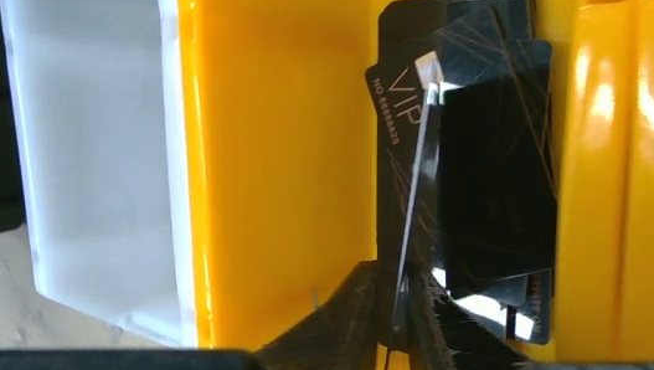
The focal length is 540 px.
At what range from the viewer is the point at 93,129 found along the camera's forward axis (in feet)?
0.840

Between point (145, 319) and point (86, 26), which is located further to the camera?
point (145, 319)

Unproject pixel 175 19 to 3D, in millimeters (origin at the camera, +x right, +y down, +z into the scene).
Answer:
(-42, -47, 158)

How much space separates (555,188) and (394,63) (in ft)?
0.230

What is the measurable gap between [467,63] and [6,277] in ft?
1.583

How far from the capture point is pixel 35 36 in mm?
235

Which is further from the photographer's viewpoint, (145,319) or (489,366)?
(145,319)

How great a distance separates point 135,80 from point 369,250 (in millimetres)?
141

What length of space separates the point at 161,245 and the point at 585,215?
237 millimetres

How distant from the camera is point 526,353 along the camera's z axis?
0.555 ft

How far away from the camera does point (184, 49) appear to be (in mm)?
156

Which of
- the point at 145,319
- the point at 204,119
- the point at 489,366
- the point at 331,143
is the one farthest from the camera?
the point at 145,319

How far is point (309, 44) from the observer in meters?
0.179

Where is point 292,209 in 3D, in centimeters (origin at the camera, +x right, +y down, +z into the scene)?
(-1.1, 0.8, 18.3)

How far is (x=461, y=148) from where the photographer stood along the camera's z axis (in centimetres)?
17.3

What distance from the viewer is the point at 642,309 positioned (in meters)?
0.084

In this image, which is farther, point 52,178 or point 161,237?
point 161,237

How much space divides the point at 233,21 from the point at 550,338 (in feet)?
0.447

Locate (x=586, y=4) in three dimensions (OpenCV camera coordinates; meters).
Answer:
(0.043, -0.030, 0.084)

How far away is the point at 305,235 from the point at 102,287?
13.0cm

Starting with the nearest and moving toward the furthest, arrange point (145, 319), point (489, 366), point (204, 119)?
point (489, 366)
point (204, 119)
point (145, 319)

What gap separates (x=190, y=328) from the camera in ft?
0.575

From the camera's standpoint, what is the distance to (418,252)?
0.624ft
